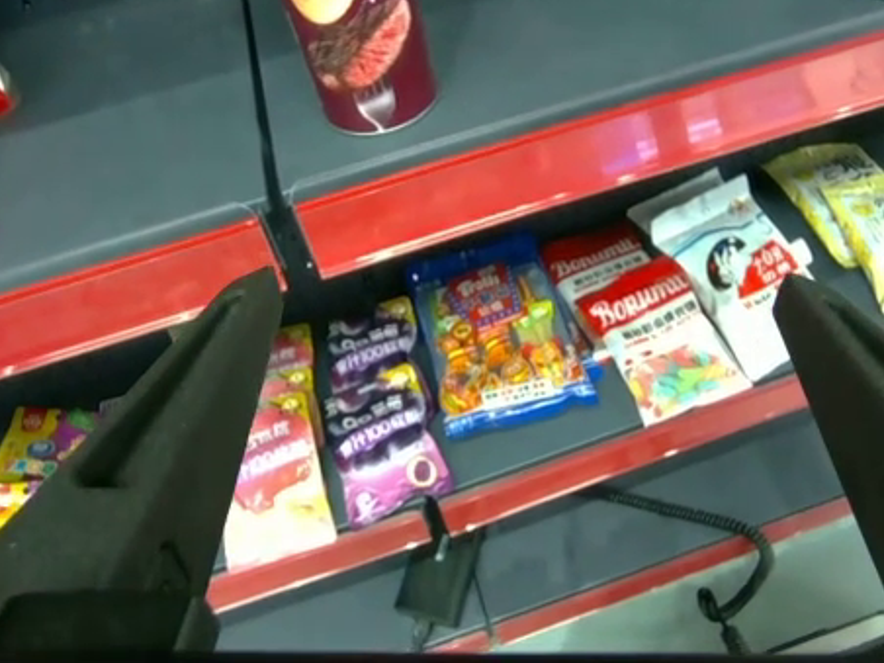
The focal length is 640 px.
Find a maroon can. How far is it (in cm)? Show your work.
Position in the image: (353, 8)
Edges: (304, 50), (420, 26)
Apparent size = √((420 - 304)² + (50 - 26)²) = 118 px
Physical size ≈ 5.8 cm
Depth = focal length · physical size / apparent size = 640 · 5.8 / 118 = 31.5 cm
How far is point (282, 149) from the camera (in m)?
0.346
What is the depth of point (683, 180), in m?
0.818
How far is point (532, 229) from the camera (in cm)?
81.5
